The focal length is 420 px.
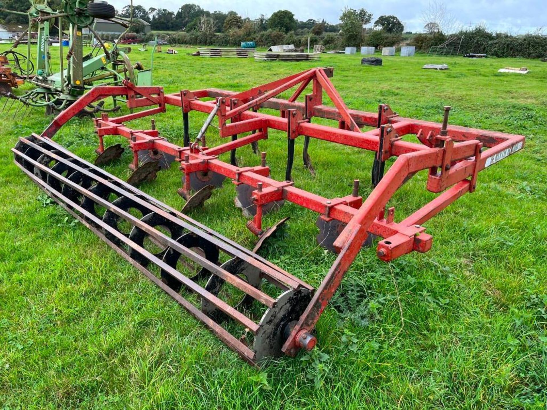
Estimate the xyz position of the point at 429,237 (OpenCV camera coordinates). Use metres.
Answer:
(0.91, 0.19, 2.48)

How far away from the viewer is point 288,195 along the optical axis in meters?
3.19

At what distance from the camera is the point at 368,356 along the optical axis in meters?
2.27

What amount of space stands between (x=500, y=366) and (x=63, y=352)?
2348 mm

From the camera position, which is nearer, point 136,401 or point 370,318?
point 136,401

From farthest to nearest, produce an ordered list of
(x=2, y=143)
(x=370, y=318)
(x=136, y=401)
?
(x=2, y=143) > (x=370, y=318) > (x=136, y=401)

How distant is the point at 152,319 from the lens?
8.47 ft

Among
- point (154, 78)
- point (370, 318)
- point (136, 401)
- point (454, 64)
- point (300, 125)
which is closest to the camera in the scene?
point (136, 401)

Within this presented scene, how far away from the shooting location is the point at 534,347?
7.71 feet

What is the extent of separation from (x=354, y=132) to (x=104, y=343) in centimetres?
251

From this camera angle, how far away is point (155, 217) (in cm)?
307

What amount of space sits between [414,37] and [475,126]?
3199 cm

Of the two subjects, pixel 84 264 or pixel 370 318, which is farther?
pixel 84 264

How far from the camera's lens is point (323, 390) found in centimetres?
208

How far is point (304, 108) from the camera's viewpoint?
4758 mm

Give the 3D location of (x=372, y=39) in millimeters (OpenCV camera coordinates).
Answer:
(8516, -14185, 36312)

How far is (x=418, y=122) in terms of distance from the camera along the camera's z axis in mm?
3998

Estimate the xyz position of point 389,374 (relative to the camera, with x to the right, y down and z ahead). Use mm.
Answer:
(597, 871, 2178)

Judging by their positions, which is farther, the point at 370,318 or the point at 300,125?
the point at 300,125

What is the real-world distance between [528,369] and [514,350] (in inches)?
4.7

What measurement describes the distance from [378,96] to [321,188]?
7.18 metres

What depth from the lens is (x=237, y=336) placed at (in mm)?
2475

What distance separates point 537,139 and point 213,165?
590 centimetres
